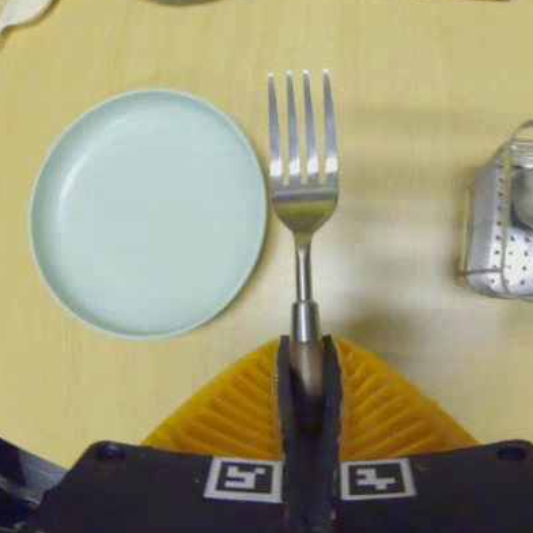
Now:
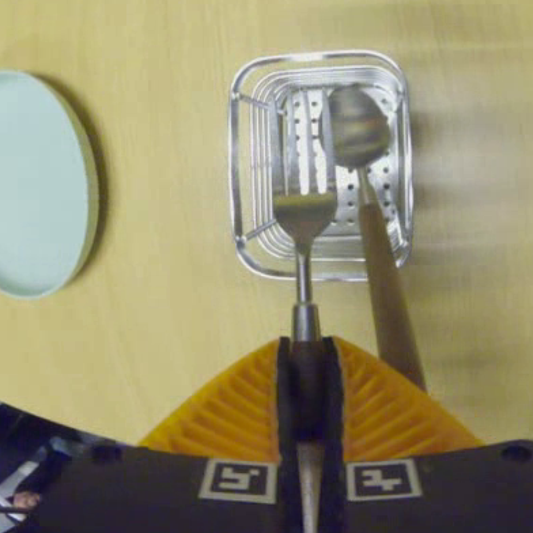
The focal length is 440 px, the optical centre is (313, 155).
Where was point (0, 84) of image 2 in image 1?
[157, 103]
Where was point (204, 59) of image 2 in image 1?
[394, 126]
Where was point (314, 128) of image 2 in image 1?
[493, 201]
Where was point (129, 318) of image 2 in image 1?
hidden
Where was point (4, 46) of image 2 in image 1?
[153, 69]
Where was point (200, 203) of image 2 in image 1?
[371, 260]
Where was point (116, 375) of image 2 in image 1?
hidden
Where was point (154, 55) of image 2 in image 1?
[341, 113]
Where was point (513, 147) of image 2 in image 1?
out of view
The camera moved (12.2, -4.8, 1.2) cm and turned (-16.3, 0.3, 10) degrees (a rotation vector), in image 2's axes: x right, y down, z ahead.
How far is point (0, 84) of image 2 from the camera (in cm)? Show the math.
In image 1: (157, 103)
Lens distortion: too large to triangulate
Depth ≈ 30.1 cm
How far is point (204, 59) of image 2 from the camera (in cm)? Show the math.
In image 1: (394, 126)
Lens distortion: too large to triangulate
Depth ≈ 29.2 cm
